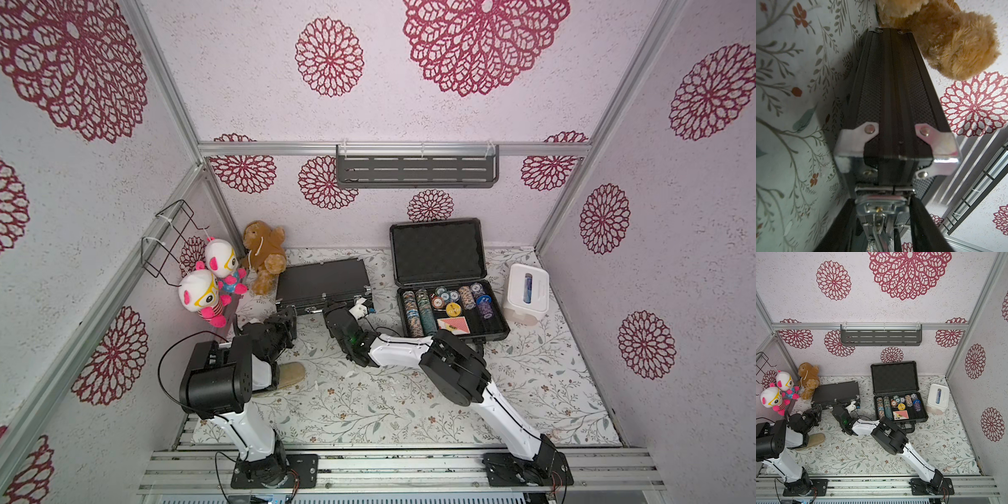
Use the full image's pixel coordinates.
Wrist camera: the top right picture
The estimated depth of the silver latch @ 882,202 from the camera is 8.6cm.
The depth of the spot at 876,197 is 8.5cm.
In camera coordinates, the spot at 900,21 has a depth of 19.0cm.
